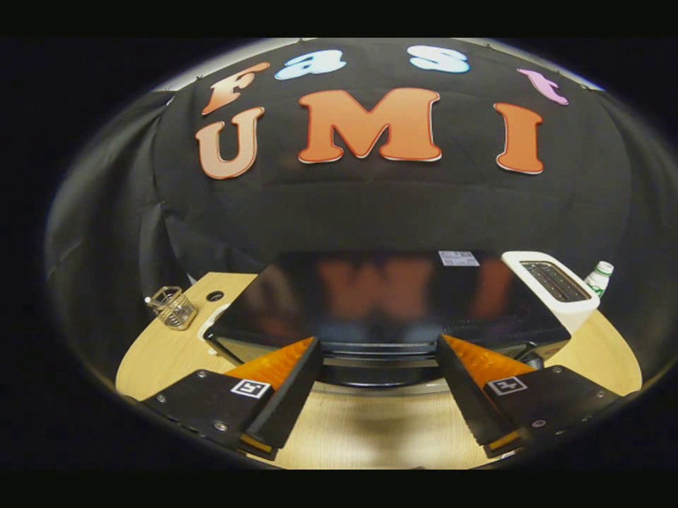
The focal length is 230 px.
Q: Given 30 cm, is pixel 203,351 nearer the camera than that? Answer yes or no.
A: no
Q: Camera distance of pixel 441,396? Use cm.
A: ~24.9 cm
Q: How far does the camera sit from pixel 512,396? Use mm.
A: ~50 mm
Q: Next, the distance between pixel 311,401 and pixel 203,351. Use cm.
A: ~27.8 cm
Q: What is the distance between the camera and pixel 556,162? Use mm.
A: ~367 mm
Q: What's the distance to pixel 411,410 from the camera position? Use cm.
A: ~24.3 cm
